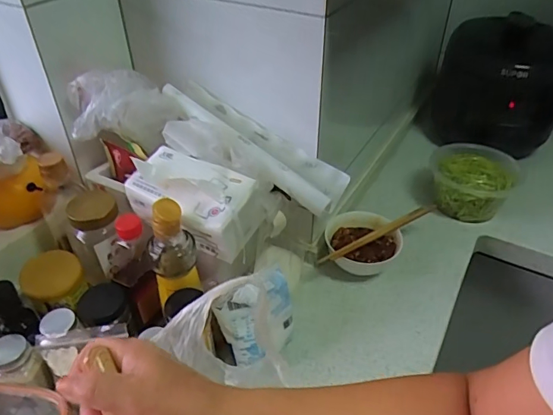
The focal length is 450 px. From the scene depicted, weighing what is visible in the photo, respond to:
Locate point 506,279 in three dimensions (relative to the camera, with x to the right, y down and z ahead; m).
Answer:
(0.469, 0.147, 0.916)

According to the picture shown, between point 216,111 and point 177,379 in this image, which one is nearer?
point 177,379

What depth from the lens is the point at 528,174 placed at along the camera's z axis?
1.068 meters

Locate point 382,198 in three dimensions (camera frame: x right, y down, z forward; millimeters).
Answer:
(239, -19, 1011)

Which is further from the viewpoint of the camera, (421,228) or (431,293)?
(421,228)

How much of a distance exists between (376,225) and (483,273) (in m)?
0.302

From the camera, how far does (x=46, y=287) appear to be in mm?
585

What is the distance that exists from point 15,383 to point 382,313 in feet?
1.656

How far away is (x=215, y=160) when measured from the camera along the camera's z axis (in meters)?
0.608

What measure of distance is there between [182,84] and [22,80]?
0.234 meters

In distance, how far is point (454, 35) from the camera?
43.23 inches

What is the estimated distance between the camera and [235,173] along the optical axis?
58.4 centimetres

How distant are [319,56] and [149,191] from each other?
284 mm

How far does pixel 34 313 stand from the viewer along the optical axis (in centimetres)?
59.9

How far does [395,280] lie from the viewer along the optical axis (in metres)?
0.760

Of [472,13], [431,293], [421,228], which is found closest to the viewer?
[431,293]

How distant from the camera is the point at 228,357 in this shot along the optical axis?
2.050ft

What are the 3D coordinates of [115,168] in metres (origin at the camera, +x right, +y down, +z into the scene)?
(-0.266, -0.064, 0.739)

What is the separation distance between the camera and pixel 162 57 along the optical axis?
2.358ft

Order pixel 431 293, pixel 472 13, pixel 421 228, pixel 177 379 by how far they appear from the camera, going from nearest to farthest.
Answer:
pixel 177 379 → pixel 431 293 → pixel 421 228 → pixel 472 13

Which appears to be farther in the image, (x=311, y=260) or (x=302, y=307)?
(x=311, y=260)

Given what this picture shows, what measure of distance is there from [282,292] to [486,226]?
0.495 m

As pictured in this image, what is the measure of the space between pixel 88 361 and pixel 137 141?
42.4 centimetres
